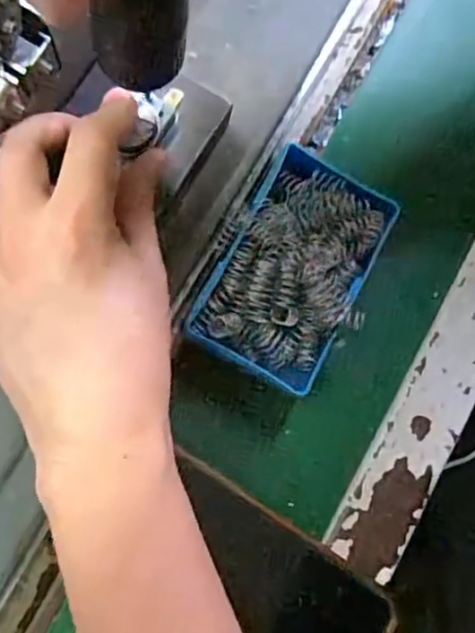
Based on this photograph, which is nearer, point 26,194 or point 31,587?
point 26,194

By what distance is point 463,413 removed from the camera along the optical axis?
1.141 ft

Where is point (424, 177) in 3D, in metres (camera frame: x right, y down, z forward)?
(0.133, -0.099, 0.448)

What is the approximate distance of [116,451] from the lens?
0.730 feet

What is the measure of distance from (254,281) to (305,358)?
46 mm

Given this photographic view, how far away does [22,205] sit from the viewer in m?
0.223

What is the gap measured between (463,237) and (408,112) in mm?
98

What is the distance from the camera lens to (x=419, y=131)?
0.431 meters

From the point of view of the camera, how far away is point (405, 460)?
340 millimetres

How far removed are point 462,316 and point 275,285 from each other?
0.117 meters

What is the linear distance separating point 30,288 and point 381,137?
30.4cm

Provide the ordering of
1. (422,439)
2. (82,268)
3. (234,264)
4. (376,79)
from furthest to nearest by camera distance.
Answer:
(376,79)
(422,439)
(234,264)
(82,268)

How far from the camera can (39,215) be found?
0.723 feet

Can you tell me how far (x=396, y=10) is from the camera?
38.5cm

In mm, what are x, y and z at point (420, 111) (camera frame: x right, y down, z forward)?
(124, -139, 424)

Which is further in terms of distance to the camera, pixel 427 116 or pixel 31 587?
pixel 427 116

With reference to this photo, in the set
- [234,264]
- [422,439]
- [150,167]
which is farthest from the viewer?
[422,439]

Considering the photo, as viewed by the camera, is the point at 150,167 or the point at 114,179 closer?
the point at 114,179

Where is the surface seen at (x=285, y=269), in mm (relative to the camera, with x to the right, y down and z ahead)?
(24, -24, 313)

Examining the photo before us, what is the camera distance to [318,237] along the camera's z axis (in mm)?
318

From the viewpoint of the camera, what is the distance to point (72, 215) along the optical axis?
8.56 inches

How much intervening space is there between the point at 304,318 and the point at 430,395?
8.8cm

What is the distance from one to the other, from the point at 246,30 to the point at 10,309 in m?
0.199
